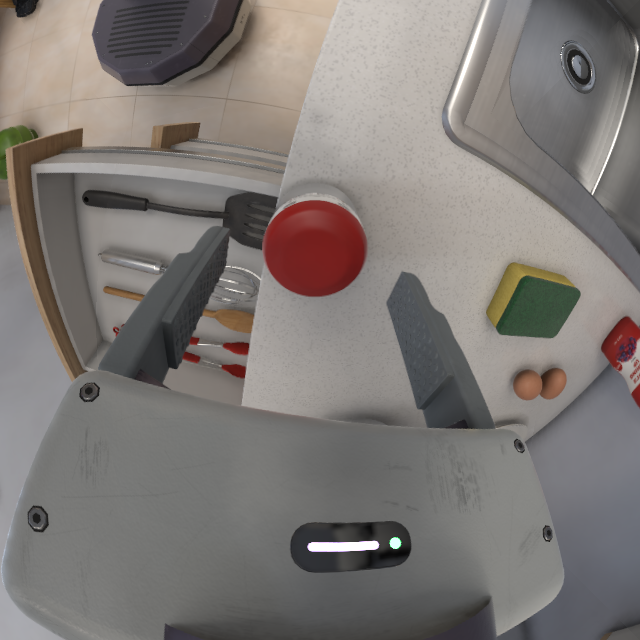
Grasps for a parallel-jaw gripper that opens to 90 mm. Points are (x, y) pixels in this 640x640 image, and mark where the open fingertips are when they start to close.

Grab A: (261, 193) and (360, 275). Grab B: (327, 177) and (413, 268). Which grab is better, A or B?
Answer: A

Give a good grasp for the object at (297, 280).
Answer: [[250, 235], [379, 237]]

